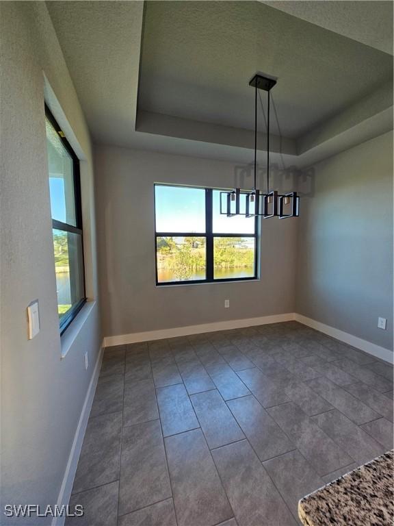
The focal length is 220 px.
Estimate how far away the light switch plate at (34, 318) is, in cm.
89.2
